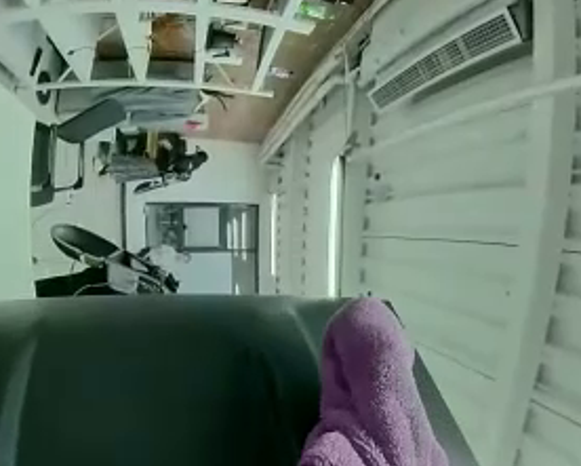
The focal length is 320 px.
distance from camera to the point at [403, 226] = 2.30 metres
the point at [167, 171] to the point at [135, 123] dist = 1.56 metres
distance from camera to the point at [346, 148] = 2.46 metres
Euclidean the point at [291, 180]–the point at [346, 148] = 1.71 metres
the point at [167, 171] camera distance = 4.64 metres
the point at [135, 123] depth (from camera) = 3.12 metres
